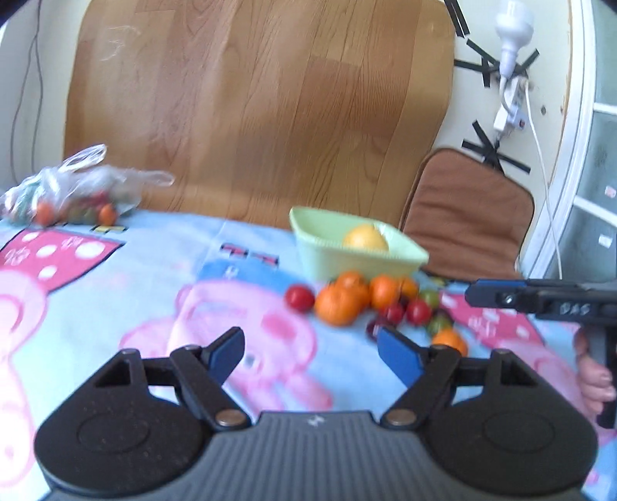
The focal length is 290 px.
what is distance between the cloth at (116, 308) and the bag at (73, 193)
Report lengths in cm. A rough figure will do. ~25 centimeters
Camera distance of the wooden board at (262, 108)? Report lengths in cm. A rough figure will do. ~43 centimeters
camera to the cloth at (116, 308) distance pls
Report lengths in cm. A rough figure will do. ~21 centimeters
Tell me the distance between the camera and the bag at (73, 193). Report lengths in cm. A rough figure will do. ~30 centimeters
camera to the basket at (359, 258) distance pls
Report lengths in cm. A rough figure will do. ~32 centimeters
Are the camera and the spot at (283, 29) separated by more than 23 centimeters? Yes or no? yes
